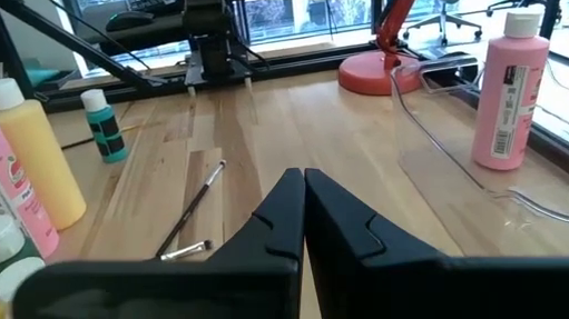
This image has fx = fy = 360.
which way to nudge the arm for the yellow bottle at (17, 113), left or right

Left, as far as I can tell.

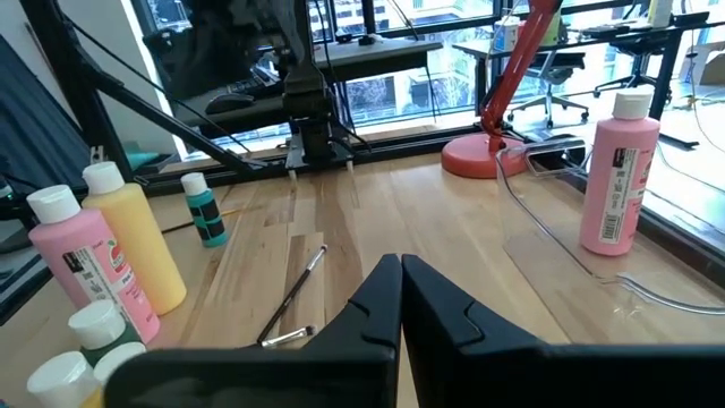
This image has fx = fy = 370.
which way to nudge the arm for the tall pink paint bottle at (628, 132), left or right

Right, as far as I can tell.

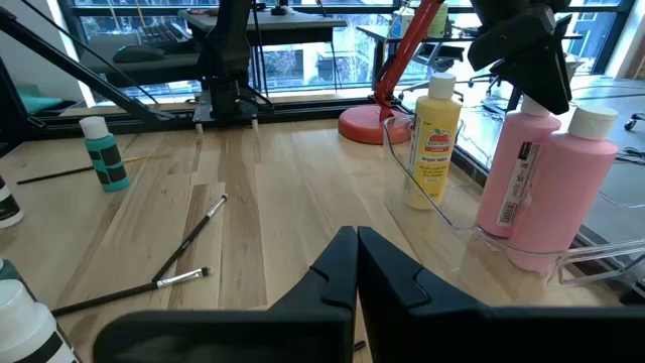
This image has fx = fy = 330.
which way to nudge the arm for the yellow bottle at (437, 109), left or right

Right, as far as I can tell.

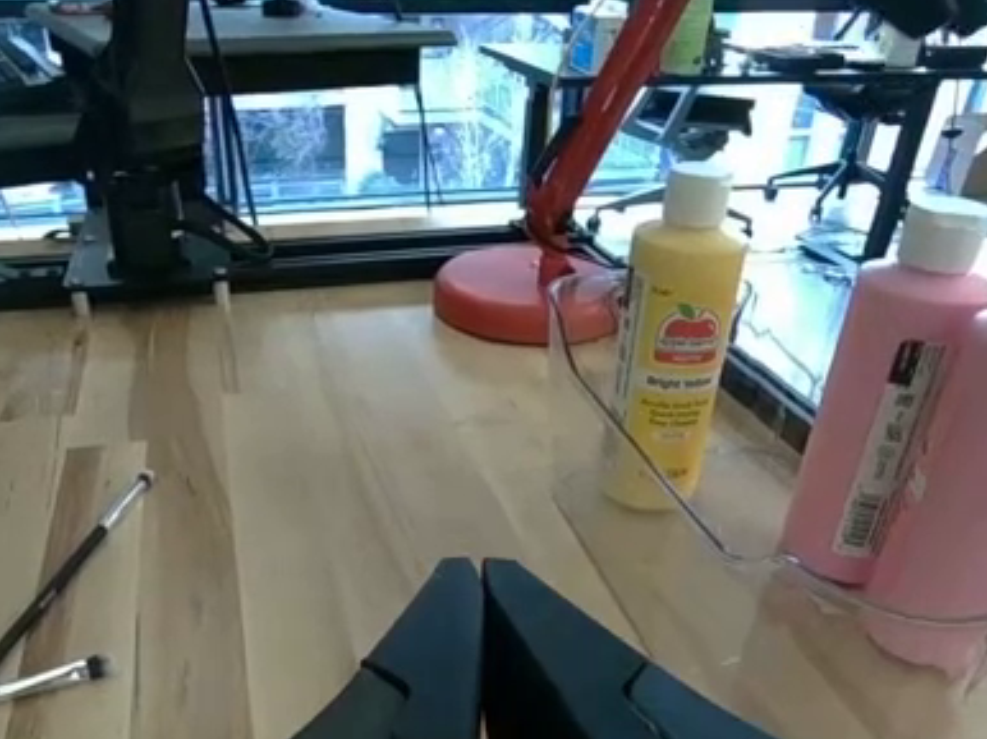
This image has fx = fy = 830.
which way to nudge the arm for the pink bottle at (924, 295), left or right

Right, as far as I can tell.

